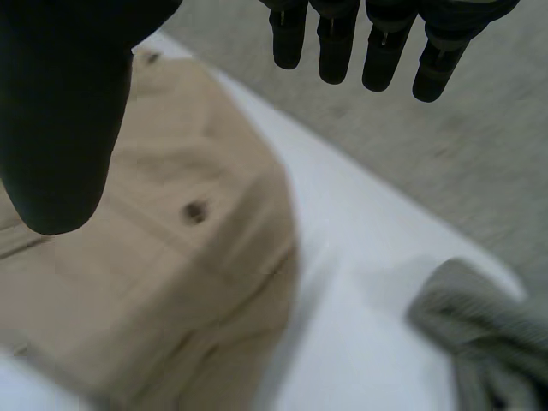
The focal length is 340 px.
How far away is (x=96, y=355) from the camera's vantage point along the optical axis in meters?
0.182

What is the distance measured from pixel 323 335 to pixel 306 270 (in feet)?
0.228

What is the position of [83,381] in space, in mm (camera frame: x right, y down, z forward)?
(-97, 92, 172)

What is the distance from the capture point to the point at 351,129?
2.202ft

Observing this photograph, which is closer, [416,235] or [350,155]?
[416,235]

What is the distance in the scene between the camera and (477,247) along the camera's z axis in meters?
0.633

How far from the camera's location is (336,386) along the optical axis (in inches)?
9.39

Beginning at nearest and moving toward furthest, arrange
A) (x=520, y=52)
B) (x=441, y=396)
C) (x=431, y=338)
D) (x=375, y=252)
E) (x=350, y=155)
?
(x=441, y=396) < (x=431, y=338) < (x=375, y=252) < (x=520, y=52) < (x=350, y=155)

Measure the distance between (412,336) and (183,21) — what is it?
2.495ft

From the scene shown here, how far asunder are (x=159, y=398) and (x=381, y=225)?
387 millimetres

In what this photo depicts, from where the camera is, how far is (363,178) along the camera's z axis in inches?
24.92

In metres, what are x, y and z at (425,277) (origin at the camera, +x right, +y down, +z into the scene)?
(0.197, 0.096, 0.429)

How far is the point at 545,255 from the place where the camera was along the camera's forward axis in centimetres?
59.6

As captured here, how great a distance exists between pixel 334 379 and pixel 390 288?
0.155 metres

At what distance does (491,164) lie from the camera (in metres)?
0.587

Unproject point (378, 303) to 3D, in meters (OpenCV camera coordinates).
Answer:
(0.108, 0.101, 0.338)

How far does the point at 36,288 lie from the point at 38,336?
0.099 ft

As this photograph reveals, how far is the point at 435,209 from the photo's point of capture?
25.63 inches

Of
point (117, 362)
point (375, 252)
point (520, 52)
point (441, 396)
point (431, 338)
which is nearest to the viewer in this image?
point (117, 362)

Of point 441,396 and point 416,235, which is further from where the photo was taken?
point 416,235

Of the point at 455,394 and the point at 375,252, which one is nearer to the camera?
the point at 455,394

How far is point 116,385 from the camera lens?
17.6 centimetres

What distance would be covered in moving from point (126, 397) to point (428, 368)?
0.253 m
